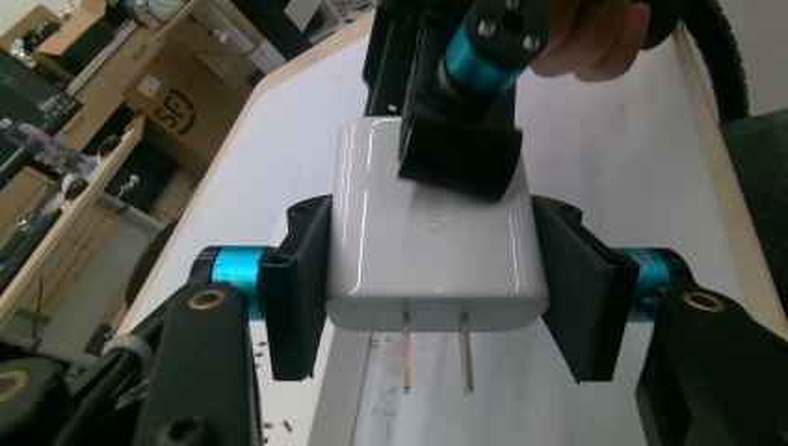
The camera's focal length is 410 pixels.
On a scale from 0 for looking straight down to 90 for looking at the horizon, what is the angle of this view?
50°
